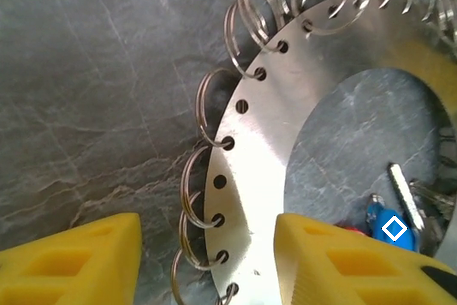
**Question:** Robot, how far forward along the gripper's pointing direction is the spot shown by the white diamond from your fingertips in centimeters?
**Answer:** Around 2.8 cm.

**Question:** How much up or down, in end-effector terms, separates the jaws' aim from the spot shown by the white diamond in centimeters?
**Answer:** Down 2.8 cm.

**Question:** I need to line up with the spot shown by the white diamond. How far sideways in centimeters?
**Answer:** Right 7.3 cm.

